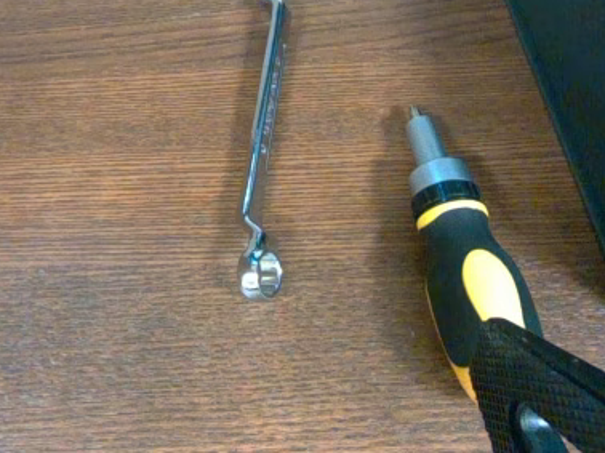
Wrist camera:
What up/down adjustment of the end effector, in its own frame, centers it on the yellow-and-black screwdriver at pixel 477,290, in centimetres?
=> Go 3.2 centimetres down.
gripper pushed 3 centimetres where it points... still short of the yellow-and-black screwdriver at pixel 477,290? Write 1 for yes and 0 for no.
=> 1
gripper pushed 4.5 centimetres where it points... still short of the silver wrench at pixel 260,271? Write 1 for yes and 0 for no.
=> 1
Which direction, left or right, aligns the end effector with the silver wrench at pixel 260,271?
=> The silver wrench at pixel 260,271? right.
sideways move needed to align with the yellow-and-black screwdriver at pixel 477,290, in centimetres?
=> 7.6 centimetres to the right, more or less.
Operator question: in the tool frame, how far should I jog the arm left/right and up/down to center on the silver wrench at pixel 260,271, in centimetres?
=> It's 1.1 centimetres to the right and 4.8 centimetres down.
